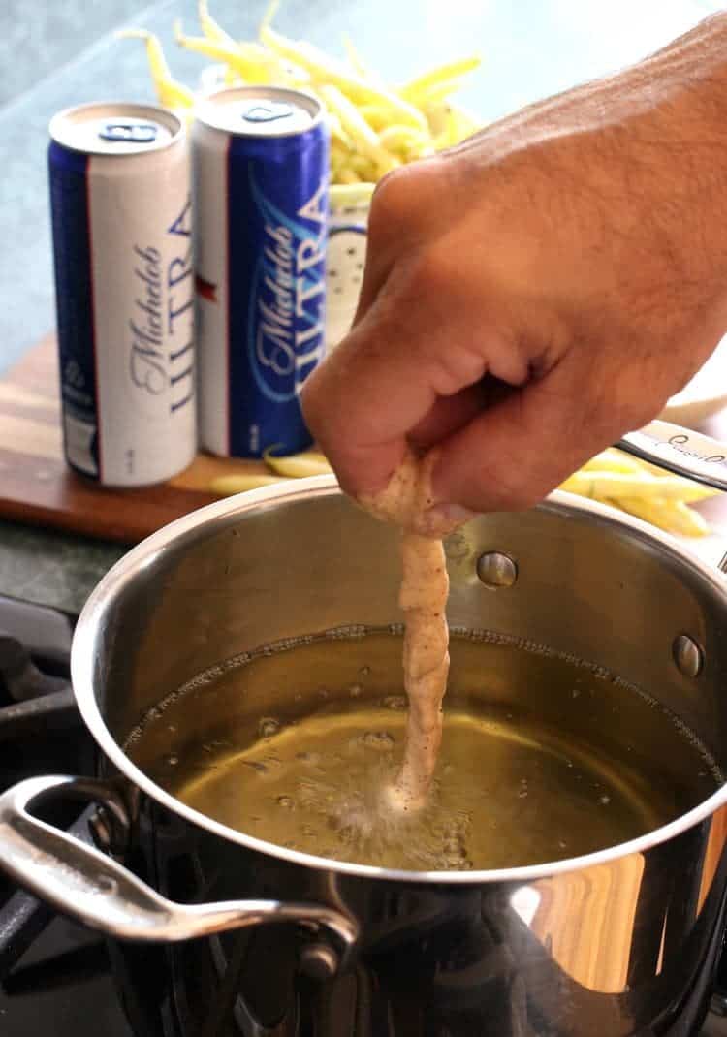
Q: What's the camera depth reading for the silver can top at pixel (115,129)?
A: approximately 0.933 m
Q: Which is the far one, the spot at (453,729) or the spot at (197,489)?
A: the spot at (197,489)
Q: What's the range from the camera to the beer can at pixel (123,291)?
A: approximately 0.943 m
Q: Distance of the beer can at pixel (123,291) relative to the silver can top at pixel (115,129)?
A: approximately 0.065 m
